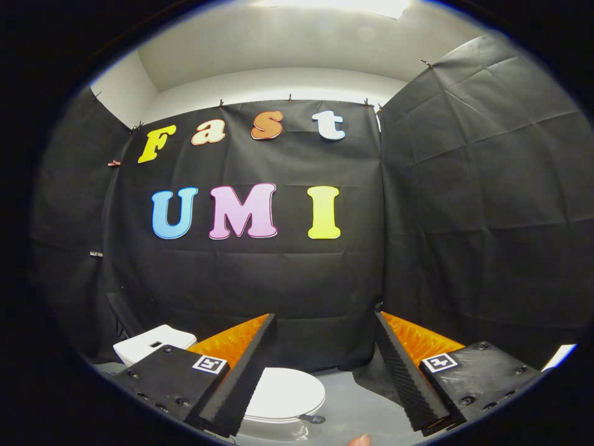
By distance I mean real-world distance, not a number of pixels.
what is distance between the point at (392,137) and the point at (500,196)
Answer: 0.748 m.
The point at (500,196) or the point at (400,314): which one is nearer the camera?
Answer: The point at (500,196).
depth of the point at (466,339)
Answer: 0.423 m.
